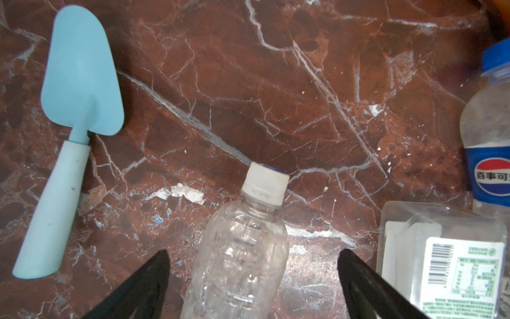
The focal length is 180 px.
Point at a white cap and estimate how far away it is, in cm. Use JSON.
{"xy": [264, 186], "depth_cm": 11.9}
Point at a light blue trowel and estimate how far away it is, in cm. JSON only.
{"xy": [80, 94], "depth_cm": 15.5}
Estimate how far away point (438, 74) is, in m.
0.158
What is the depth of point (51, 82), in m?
0.151
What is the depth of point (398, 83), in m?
0.158
